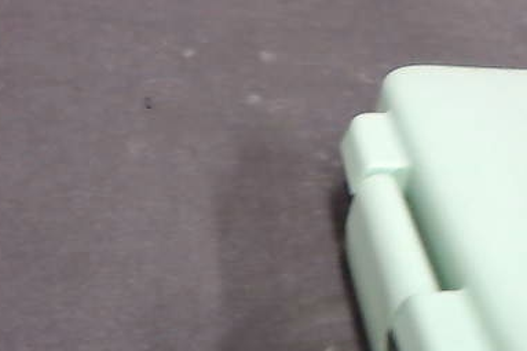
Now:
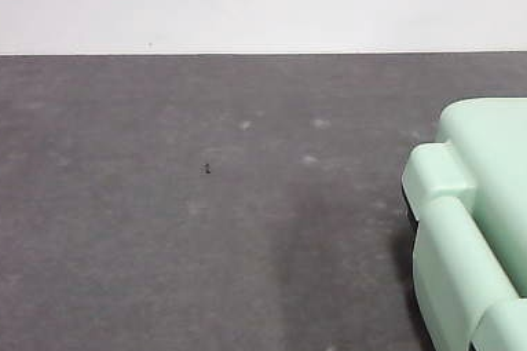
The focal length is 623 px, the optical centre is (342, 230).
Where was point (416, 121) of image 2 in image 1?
[364, 61]
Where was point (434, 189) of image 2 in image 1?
[369, 166]
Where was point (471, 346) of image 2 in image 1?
[390, 329]
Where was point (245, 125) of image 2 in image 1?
[189, 54]
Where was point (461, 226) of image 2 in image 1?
[391, 209]
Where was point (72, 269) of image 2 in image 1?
[7, 211]
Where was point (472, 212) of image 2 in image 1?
[404, 191]
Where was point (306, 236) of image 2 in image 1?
[246, 185]
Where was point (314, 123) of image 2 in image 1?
[260, 56]
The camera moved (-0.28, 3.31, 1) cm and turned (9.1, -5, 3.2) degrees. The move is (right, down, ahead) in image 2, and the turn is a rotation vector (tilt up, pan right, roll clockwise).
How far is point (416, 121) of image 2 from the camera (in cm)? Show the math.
Same point in image 1: (364, 61)
Lens distortion: small
Corrected for the turn = (364, 61) rotated by (-9.1, 5, -3.2) degrees = (411, 161)
Shift in y = 161 - 121 = 40 px
Pixels from centre = 161 - 230 = -69 px
Depth = (focal length * move down - pixels from centre * move ahead) / shift = (623 * 3.31 - (-69) * 1) / 40 = (2062.13 - (-69)) / 40 = 2131.13 / 40 = 53.3 cm
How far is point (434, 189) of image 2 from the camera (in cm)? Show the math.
Same point in image 1: (369, 166)
Lens distortion: small
Corrected for the turn = (369, 166) rotated by (-9.1, 5, -3.2) degrees = (423, 262)
Shift in y = 262 - 189 = 73 px
Pixels from centre = 262 - 230 = 32 px
Depth = (focal length * move down - pixels from centre * move ahead) / shift = (623 * 3.31 - 32 * 1) / 73 = (2062.13 - 32) / 73 = 2030.13 / 73 = 27.8 cm
